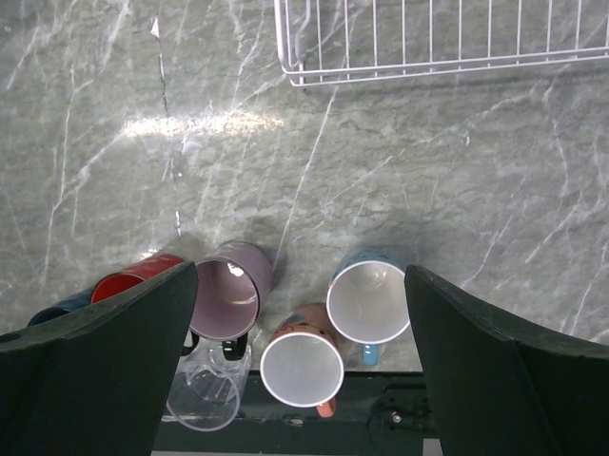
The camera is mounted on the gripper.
(1) 56cm — is the rack located at column 428, row 39 closer than that to the camera? True or false?
Solution: true
(2) In this photo, does the point at column 97, row 227 lie less than 100cm from the point the shot was taken from? True or false?
Solution: true
(3) Which sits closer to the camera, the point at column 190, row 67 or the point at column 360, row 438, in this frame?
Solution: point at column 190, row 67
(4) Camera distance of the point at column 512, row 129 (cm)? Number only.
Solution: 40.1
(5) quick check: the point at column 422, row 89 or the point at column 432, row 275 closer to cam?
Solution: point at column 432, row 275
(6) I'd like the distance from the camera to the point at column 490, row 64. Report lengths in cm. Number only.
Solution: 39.1
(7) what's the real distance the point at column 490, row 64 to the rack located at column 428, row 39
Report lengths in cm. Number only.
Solution: 7.0
